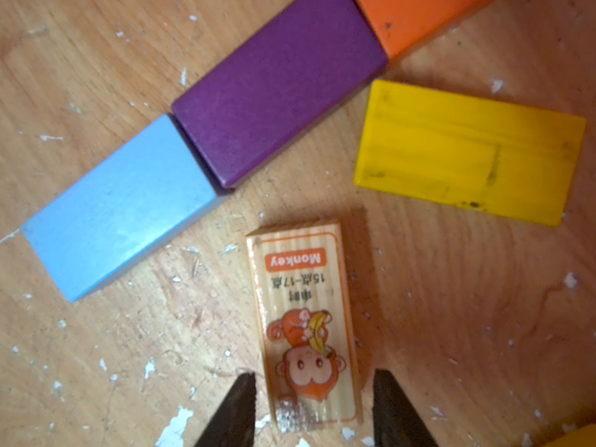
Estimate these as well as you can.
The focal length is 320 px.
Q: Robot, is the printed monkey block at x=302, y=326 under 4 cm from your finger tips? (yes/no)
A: yes
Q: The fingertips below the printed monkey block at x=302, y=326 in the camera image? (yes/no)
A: yes
